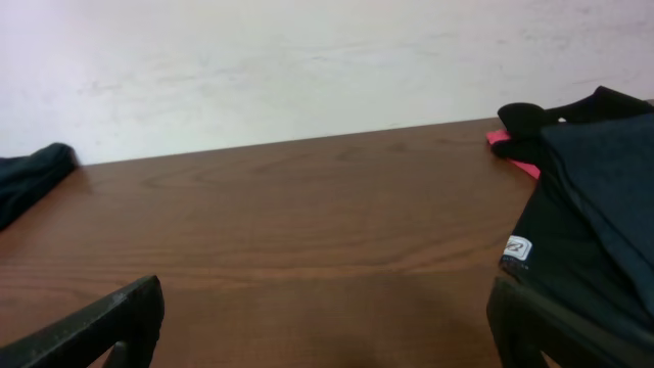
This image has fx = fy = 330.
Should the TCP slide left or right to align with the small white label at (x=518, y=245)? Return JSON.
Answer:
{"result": "right"}
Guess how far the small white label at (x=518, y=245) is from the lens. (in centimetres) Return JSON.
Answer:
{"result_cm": 31.8}
